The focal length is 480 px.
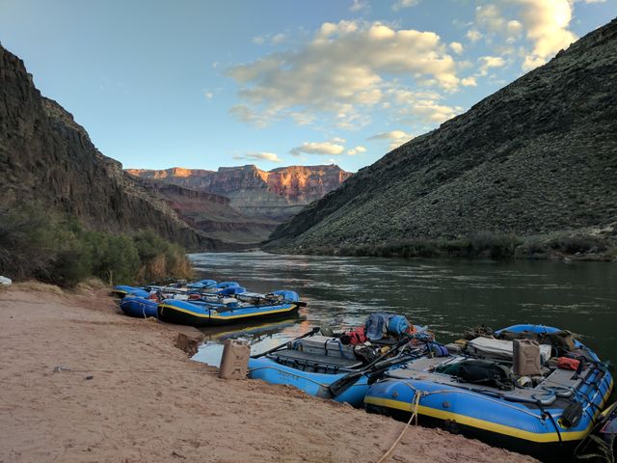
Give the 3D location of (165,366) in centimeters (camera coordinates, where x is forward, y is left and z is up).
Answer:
(916, 275, -258)

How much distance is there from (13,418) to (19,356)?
3.34m

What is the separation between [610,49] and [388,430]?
6763 cm

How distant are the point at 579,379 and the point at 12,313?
12.8 metres

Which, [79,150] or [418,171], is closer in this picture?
[79,150]

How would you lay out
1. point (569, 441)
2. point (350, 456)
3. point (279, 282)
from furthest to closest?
point (279, 282) > point (569, 441) > point (350, 456)

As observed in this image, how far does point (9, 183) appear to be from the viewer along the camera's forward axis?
96.2ft

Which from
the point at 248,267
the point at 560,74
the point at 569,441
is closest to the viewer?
the point at 569,441

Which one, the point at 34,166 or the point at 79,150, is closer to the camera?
the point at 34,166

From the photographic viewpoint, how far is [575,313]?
1717 centimetres

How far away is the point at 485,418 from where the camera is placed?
6.53 m

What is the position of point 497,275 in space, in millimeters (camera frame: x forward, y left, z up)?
(30891, -12261, -2839)

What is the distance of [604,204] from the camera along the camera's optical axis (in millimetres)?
42375

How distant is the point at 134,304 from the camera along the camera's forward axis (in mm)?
16875

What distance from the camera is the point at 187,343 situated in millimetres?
13445

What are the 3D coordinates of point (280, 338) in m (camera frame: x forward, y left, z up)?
(15.76, 0.94, -3.52)

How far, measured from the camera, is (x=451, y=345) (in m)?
10.6

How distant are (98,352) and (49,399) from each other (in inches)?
137

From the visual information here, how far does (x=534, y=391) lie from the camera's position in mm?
7418

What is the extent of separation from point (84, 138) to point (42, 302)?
53.1m

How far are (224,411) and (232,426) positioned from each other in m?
0.68

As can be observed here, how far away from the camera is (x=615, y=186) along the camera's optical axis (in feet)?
142

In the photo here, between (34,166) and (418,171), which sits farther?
(418,171)
